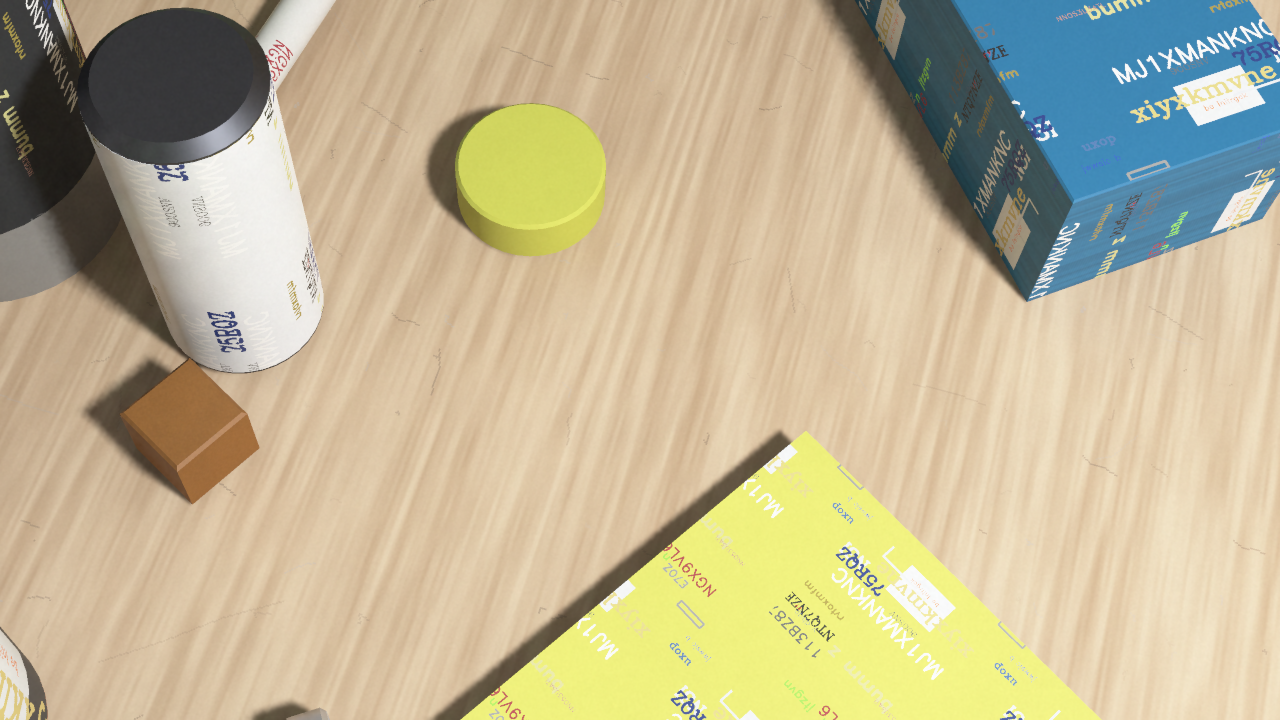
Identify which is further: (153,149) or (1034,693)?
(1034,693)

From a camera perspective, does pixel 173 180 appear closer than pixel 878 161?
Yes

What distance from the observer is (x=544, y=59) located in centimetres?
66.8

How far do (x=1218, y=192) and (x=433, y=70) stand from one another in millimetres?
282

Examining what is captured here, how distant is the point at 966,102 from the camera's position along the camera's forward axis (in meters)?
0.621

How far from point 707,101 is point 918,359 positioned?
0.127m

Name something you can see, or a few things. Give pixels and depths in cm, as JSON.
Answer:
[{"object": "block", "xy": [190, 430], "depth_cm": 56.3}, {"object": "cylinder", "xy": [530, 179], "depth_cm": 62.0}]

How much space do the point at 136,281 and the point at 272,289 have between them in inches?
3.19

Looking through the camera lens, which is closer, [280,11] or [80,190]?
[80,190]

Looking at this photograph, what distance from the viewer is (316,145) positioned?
0.647m

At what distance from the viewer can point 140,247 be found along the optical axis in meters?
0.542

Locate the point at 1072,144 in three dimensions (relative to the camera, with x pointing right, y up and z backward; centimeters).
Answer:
(14.0, 7.0, -58.0)

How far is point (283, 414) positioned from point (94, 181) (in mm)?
100

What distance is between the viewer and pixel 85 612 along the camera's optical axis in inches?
22.20

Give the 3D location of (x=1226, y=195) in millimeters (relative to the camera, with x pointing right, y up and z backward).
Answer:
(200, 56, -615)

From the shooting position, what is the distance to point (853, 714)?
1.784 feet

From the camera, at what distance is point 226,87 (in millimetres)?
495

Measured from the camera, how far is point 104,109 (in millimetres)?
490
